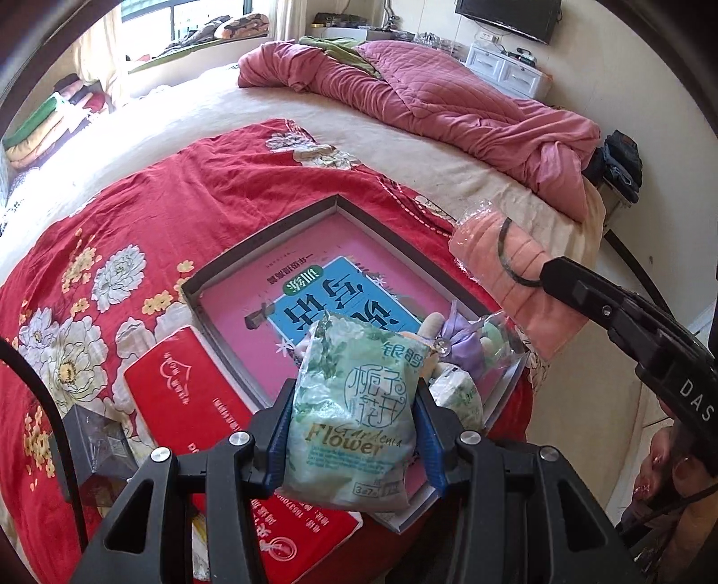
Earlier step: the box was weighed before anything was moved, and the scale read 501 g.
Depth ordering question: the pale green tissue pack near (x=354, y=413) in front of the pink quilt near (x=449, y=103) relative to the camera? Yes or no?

yes

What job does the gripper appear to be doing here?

Moving small items into or out of a box

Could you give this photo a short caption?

A black gripper holds a soft plastic-wrapped packet above an open box on a bed.

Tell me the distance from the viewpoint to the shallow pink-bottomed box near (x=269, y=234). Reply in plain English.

Depth: 0.296m.

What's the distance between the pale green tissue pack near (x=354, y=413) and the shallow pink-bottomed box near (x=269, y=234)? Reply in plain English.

roughly 0.261m

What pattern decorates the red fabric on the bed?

White and yellow flowers

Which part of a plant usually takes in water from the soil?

The roots

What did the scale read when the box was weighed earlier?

501 g

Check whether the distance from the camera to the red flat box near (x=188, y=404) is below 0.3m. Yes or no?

yes

